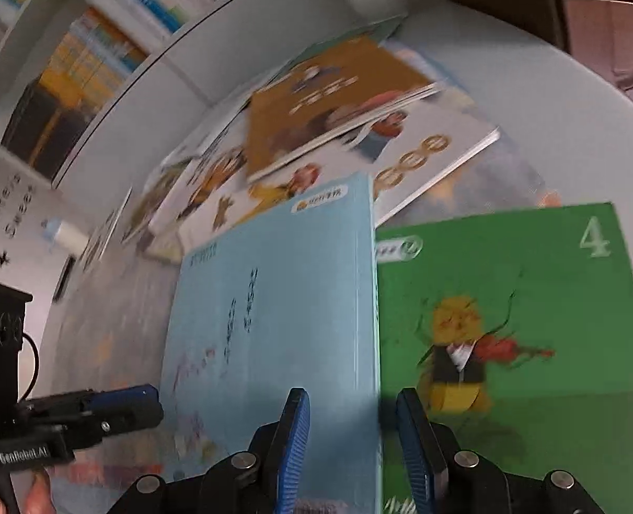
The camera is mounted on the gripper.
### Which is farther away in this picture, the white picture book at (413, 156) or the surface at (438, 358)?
The white picture book at (413, 156).

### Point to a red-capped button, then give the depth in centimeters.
Not in frame.

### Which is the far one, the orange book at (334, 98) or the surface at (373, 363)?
The orange book at (334, 98).

